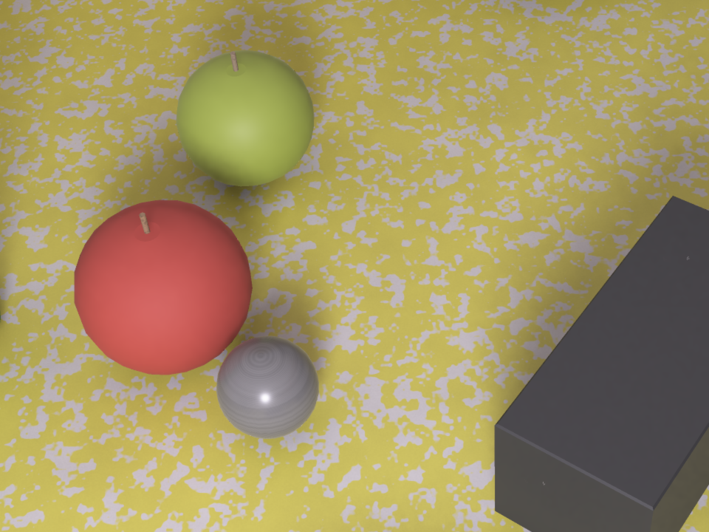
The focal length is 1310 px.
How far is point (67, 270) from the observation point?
0.63m

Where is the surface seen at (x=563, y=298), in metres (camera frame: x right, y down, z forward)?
(0.095, 0.015, 0.591)

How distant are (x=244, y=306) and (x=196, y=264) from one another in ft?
0.11

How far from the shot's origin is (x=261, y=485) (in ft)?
1.77

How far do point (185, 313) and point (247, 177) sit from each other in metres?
0.11

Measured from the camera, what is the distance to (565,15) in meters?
0.72

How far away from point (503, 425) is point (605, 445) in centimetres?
3.7

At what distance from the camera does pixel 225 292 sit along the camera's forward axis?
0.54 metres

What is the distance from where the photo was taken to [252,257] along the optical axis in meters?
0.62

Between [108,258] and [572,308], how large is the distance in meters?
0.21

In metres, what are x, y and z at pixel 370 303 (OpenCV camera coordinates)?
(0.007, 0.017, 0.599)

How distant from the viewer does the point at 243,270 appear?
55.7 cm

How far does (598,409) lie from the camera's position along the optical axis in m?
0.48

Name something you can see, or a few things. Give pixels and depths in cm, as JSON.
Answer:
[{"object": "ball", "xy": [267, 387], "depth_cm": 52.4}]

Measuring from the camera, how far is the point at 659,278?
515 millimetres

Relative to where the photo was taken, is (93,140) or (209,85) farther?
(93,140)

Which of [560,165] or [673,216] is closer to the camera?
[673,216]

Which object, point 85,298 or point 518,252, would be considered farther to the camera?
point 518,252
